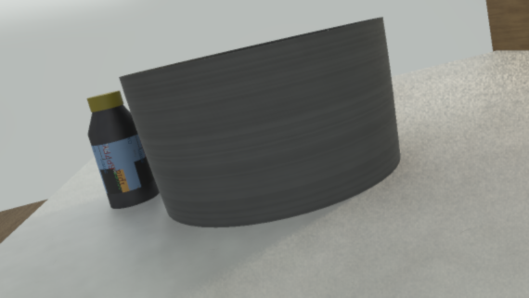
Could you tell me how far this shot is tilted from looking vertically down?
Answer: roughly 77°
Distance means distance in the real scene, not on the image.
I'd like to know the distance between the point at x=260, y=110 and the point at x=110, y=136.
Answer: roughly 187 millimetres
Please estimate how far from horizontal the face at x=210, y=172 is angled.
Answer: roughly 87°
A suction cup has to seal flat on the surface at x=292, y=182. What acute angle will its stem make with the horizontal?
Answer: roughly 4°
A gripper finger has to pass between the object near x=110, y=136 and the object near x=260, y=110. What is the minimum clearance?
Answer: roughly 17 millimetres
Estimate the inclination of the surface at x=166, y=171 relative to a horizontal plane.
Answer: roughly 86°
